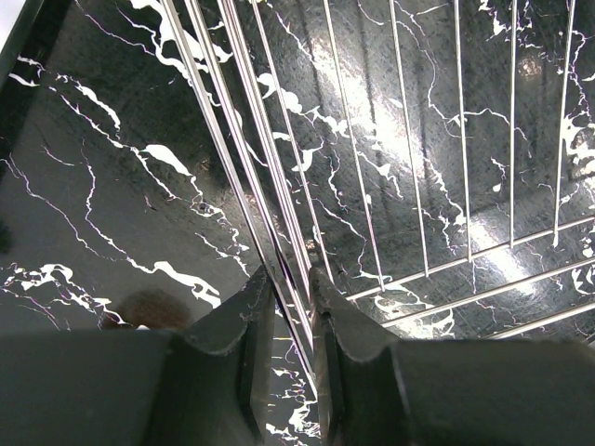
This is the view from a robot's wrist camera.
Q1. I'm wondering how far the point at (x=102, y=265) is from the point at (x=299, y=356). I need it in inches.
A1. About 6.0 in.

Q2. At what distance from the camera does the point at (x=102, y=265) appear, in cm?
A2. About 22.1 cm.

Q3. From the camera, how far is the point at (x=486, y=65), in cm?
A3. About 20.6 cm.

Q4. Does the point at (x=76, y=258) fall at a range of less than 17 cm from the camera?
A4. No.

